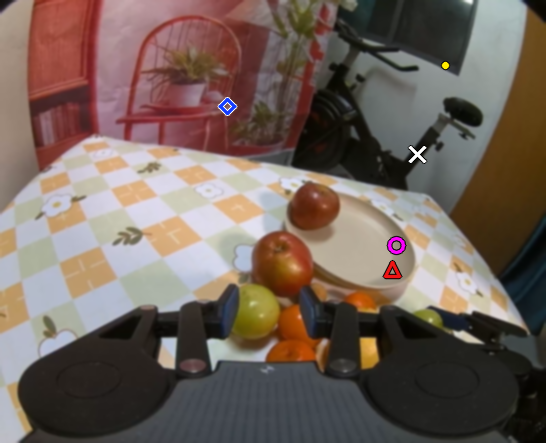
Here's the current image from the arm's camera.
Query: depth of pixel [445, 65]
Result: ~938 millimetres.
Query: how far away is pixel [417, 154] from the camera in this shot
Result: ~1006 millimetres.
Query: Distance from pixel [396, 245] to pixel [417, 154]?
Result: ~912 millimetres.
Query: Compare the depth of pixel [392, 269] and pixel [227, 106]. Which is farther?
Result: Pixel [227, 106].
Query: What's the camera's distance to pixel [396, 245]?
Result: ~353 millimetres.
